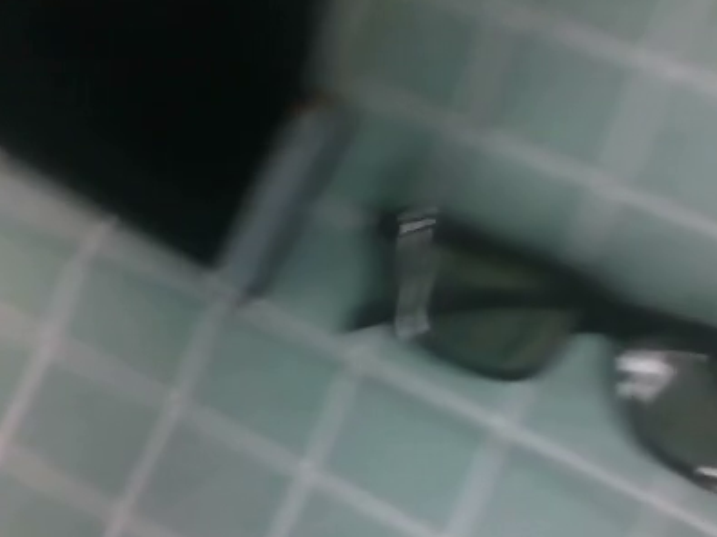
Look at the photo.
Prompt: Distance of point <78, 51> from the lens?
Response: about 0.341 m

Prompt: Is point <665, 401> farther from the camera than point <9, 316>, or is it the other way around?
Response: point <9, 316>

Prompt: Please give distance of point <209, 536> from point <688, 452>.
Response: about 0.149 m

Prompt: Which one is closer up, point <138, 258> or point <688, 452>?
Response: point <688, 452>

